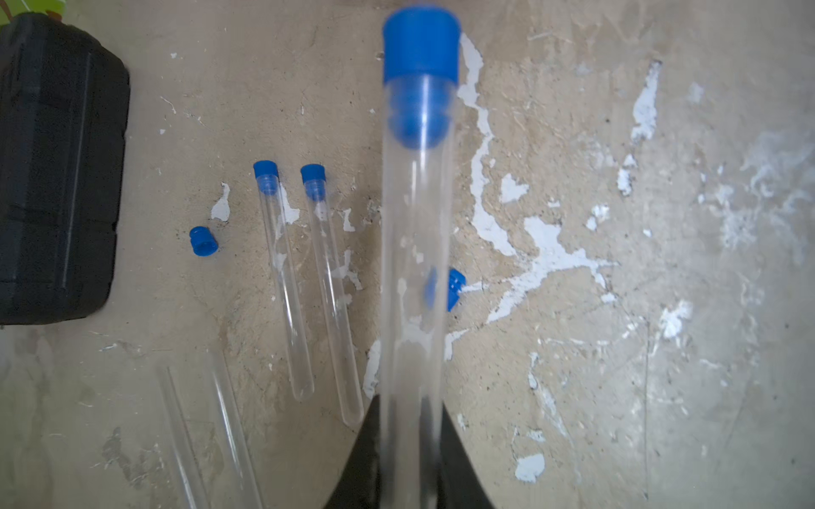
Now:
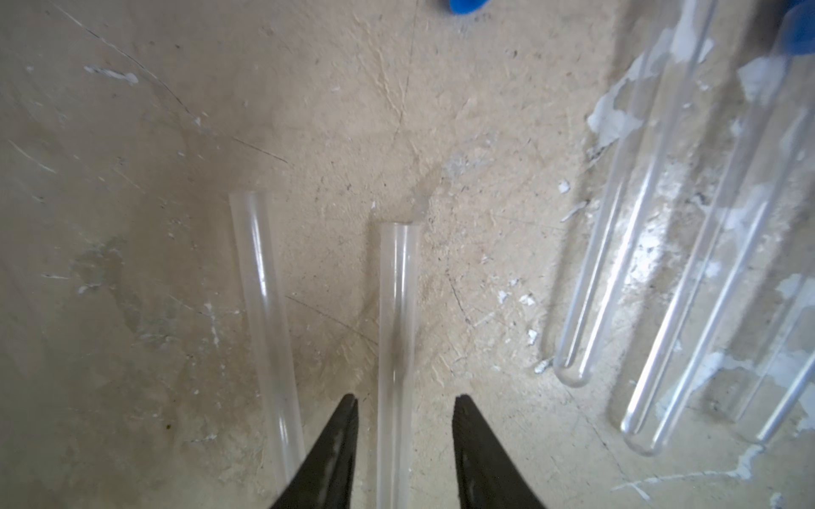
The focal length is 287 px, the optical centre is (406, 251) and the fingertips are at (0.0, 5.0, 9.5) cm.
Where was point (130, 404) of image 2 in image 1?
out of view
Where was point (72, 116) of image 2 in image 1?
[96, 375]
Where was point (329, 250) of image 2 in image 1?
[196, 384]
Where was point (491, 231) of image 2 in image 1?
[254, 335]
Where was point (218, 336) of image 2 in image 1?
[163, 462]
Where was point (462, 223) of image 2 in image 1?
[242, 338]
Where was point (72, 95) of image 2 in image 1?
[96, 365]
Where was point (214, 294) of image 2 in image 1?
[157, 436]
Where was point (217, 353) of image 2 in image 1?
[164, 473]
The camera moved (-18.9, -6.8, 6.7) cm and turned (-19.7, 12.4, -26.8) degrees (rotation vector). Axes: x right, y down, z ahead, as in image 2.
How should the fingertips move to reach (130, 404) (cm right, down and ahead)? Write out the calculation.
In image 1: out of view, so can't triangulate
Estimated depth ≈ 14.5 cm
Right of the camera ≈ -14.0 cm
Down from the camera ≈ 7.3 cm
Offset = (right, down, depth) - fingertips = (-14.0, 7.3, 14.5) - (0.0, 5.0, 9.5) = (-14.0, 2.3, 5.0) cm
Between the fingers? no
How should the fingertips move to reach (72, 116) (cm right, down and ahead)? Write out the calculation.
In image 1: (96, 375)
Lens distortion: small
Without the rotation = (96, 375) rotated by (19.7, -12.4, 26.8) degrees = (-90, 77)
Disparity in x = -90 - 72 = -162 px
Pixels from centre = -90 - 406 = -496 px
Depth = (focal length · move right - pixels from centre · move ahead) / disparity = (287 · (-18.9) - (-496) · 6.7) / (-162) = (-5424.3 - (-3323.2)) / (-162) = -2101.1 / (-162) = 13.0 cm
Right of the camera ≈ -15.2 cm
Down from the camera ≈ -5.7 cm
Offset = (right, down, depth) - fingertips = (-15.2, -5.7, 13.0) - (0.0, 5.0, 9.5) = (-15.2, -10.7, 3.5) cm
Between the fingers? no
